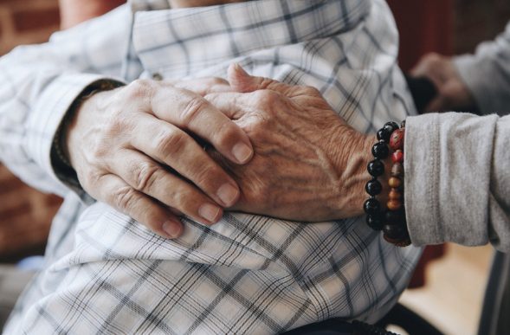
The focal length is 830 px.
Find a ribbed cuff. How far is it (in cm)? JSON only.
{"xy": [448, 177], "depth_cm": 53.8}
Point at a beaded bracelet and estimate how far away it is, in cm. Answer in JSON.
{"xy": [395, 183], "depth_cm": 55.3}
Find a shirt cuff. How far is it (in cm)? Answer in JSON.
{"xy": [52, 123], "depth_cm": 69.7}
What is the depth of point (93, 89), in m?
0.70
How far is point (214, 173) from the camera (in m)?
0.57
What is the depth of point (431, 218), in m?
0.55
